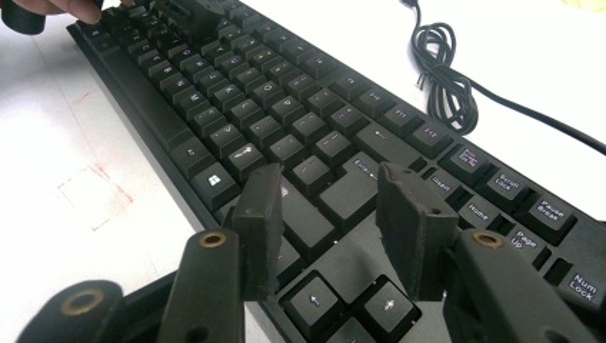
the spot at pixel [275, 313] depth estimate (millimeters) = 116
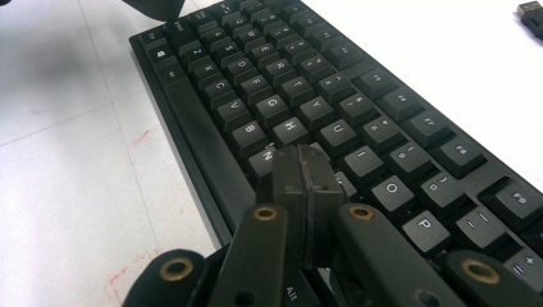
the spot at pixel [277, 96] depth estimate (millimeters) = 153
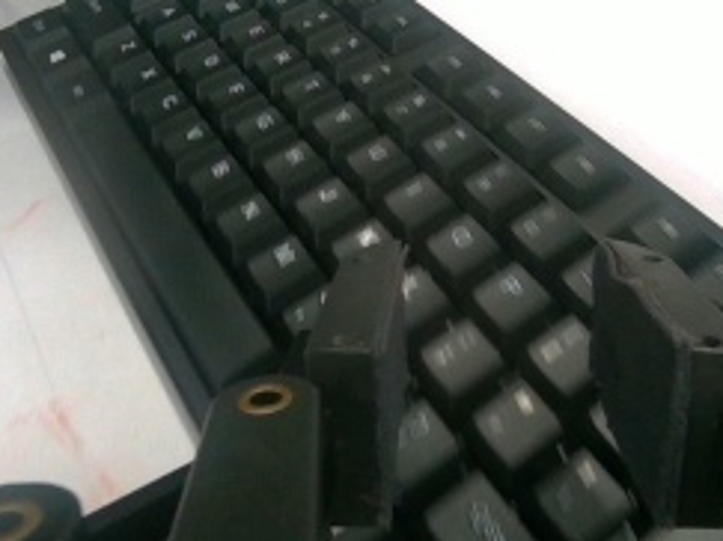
the spot at pixel [66, 295] depth estimate (millimeters) = 194
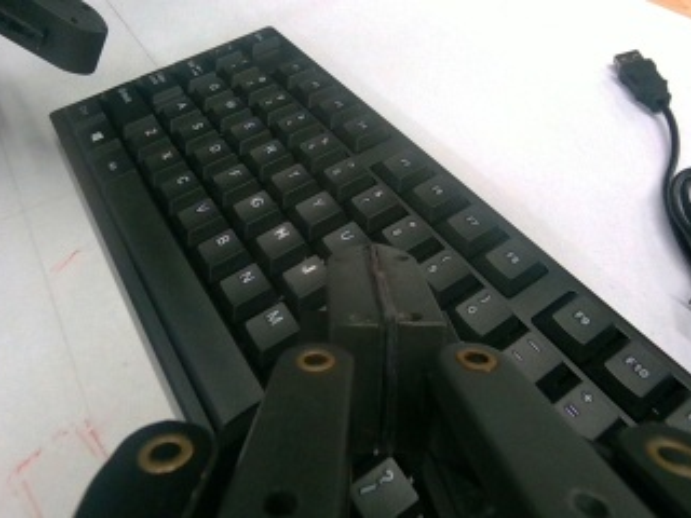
the spot at pixel [314, 126] depth estimate (millimeters) = 202
